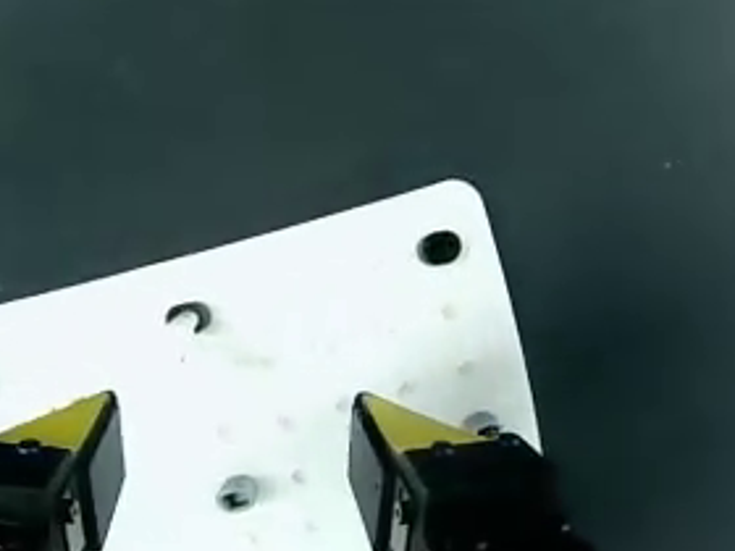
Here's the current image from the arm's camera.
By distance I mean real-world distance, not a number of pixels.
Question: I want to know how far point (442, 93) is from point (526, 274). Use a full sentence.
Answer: The direct distance between point (442, 93) and point (526, 274) works out to 6.9 cm.

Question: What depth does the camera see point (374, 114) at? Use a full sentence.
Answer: The camera is separated from point (374, 114) by 18.4 cm.

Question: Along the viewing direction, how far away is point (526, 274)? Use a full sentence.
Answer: From where the picture was taken, point (526, 274) is about 18.6 cm away.

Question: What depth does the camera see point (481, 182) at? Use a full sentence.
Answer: Point (481, 182) sits 18.6 cm from the camera.

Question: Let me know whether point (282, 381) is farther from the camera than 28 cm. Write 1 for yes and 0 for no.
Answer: 0

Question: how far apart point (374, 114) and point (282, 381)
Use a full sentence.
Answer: Taking depth into account, point (374, 114) and point (282, 381) are 9.4 cm apart.

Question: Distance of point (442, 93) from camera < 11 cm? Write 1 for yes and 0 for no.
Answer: 0

